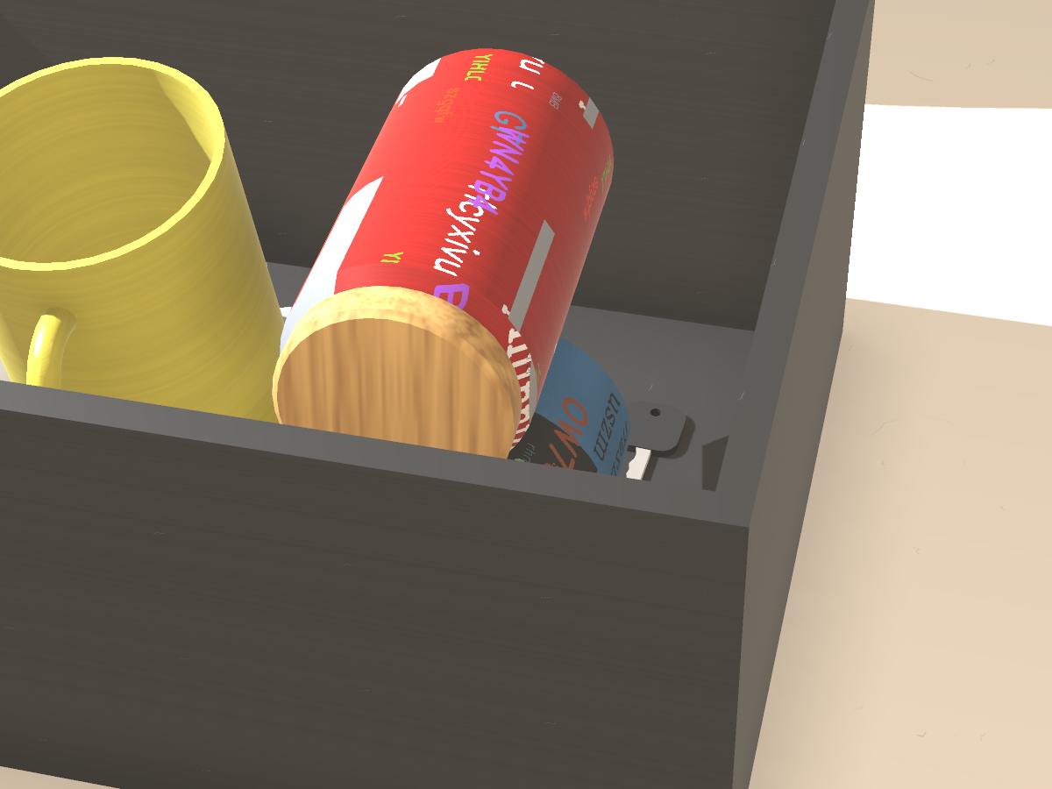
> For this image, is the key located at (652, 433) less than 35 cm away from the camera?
No.
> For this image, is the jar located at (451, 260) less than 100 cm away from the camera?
Yes.
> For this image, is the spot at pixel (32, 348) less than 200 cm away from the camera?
Yes.
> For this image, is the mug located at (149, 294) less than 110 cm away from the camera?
Yes.
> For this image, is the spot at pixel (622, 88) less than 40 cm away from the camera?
No.
